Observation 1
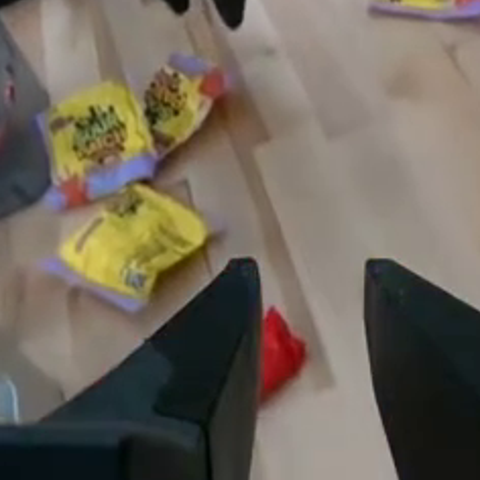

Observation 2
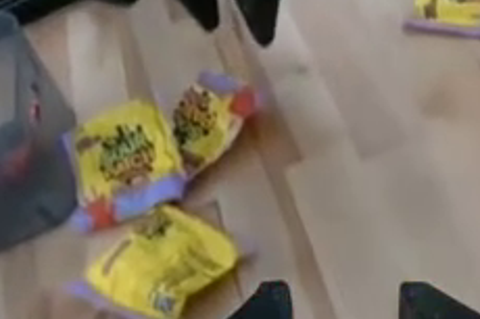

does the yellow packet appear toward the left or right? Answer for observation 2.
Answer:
left
